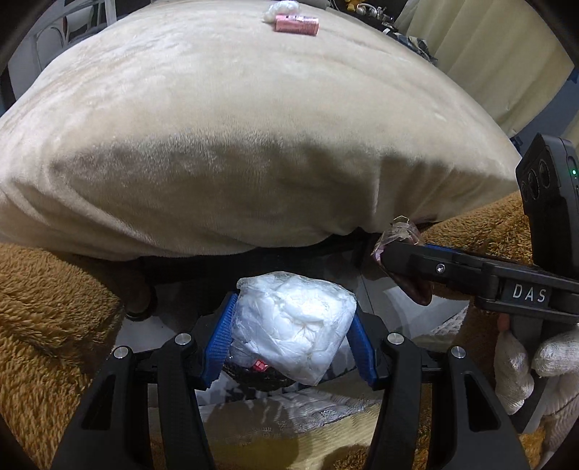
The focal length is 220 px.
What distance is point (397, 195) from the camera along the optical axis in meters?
0.237

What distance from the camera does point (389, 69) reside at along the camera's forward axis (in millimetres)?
238

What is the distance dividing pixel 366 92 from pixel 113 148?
228 mm

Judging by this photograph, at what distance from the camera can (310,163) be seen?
6.30 inches

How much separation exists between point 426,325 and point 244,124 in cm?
78.2

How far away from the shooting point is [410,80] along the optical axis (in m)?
0.245

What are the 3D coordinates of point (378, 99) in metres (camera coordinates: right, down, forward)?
(0.091, -0.148, 0.185)

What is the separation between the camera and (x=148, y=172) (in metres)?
0.120

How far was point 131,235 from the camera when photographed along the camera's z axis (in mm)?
155

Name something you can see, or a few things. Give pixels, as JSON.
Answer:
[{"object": "small white crumpled bag", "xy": [280, 7]}]

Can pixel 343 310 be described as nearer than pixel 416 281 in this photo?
Yes

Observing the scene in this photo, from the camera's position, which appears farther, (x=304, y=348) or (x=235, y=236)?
(x=235, y=236)

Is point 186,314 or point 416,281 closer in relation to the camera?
point 416,281

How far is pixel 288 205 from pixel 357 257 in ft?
1.566

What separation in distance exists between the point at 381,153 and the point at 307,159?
0.071 metres

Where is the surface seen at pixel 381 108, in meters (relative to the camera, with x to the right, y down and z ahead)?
(0.090, -0.132, 0.180)

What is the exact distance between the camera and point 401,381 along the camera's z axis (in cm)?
5.1

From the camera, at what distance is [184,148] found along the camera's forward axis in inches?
4.69
